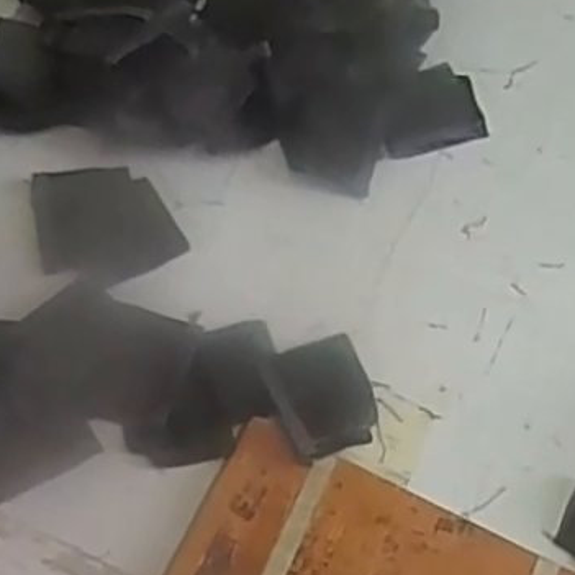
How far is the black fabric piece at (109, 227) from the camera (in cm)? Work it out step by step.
Endpoints: (36, 239), (187, 239)
Actual size ~ 7.3 cm
Size in pixels = 187 - 36 = 151 px
Focal length ~ 960 px
Depth = focal length * actual size / size in pixels = 960 * 7.3 / 151 = 46.4 cm
